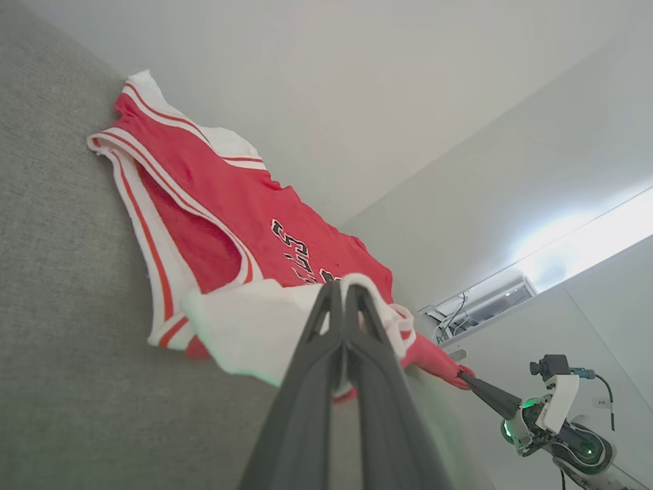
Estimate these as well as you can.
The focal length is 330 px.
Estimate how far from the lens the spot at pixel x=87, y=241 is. 176 millimetres
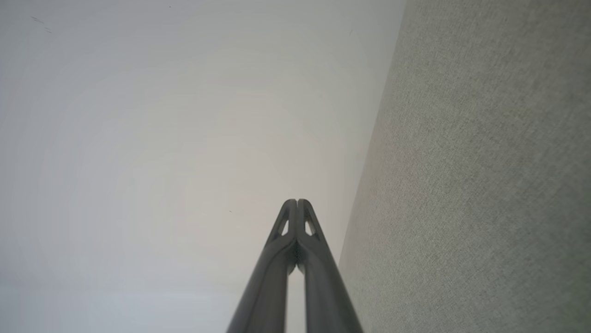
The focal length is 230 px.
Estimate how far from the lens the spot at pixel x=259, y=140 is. 545 millimetres
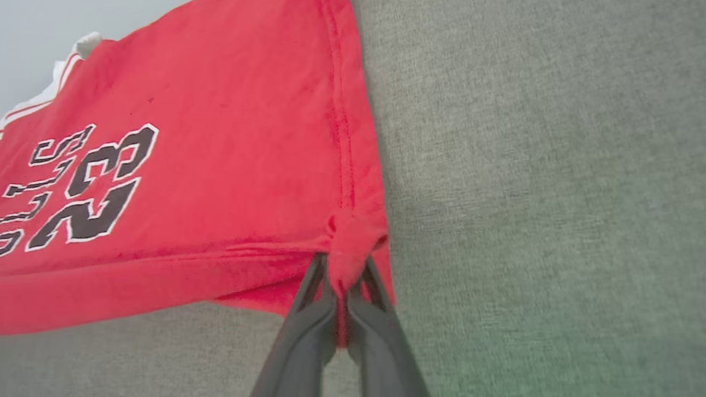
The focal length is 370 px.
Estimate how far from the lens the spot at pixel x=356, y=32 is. 198 millimetres
